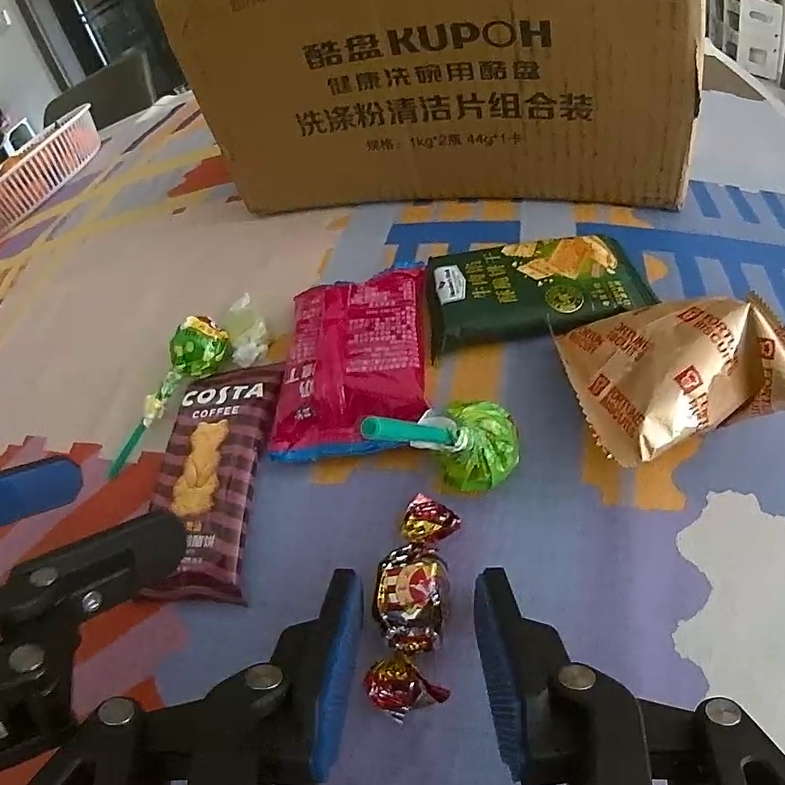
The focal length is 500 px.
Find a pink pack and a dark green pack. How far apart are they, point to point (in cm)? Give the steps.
Pink pack: pixel (354, 365), depth ≈ 15.7 cm
Dark green pack: pixel (507, 292), depth ≈ 16.7 cm
Difference across the image ≈ 5.9 cm
Depth difference = 16.7 − 15.7 = 1.0 cm
Straight-line distance = √(difference across the image² + depth difference²) = √(5.9² + 1.0²) = 6.0 cm
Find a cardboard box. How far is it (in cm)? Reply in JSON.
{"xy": [493, 47], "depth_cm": 14.4}
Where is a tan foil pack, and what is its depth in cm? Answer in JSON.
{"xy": [655, 376], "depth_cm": 11.6}
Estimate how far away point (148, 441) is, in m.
0.181
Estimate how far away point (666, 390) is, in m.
0.112
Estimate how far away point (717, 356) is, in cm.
11.0
